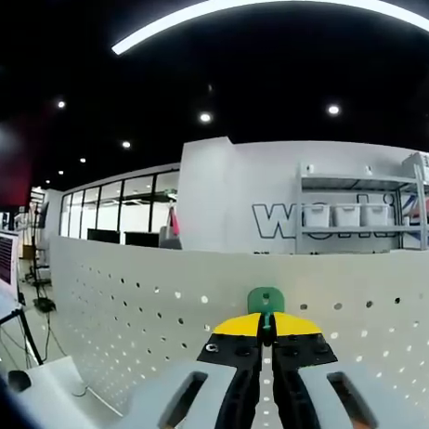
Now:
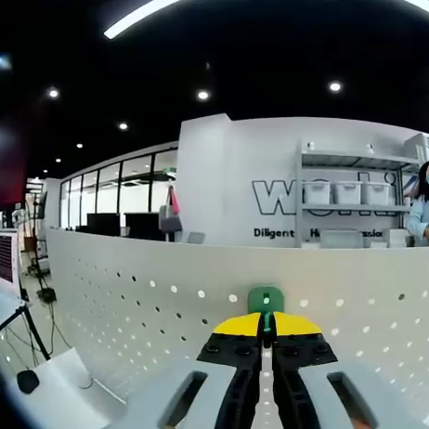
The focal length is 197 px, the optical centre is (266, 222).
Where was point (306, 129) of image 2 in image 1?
[306, 153]
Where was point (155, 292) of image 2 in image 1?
[158, 299]
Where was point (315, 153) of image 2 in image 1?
[314, 176]
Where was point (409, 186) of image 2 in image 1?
[408, 205]
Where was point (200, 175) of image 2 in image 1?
[200, 198]
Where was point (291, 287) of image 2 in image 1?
[290, 292]
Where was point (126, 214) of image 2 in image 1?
[126, 233]
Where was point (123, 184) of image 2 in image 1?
[124, 203]
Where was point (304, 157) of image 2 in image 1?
[303, 180]
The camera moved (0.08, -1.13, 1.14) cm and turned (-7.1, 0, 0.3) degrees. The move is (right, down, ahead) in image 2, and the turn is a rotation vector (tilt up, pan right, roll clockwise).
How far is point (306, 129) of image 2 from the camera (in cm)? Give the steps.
In image 1: (306, 153)
Lens distortion: too large to triangulate
Estimated depth ≈ 246.1 cm
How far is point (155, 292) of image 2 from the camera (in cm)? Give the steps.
In image 1: (158, 299)
Lens distortion: too large to triangulate
Estimated depth ≈ 14.7 cm
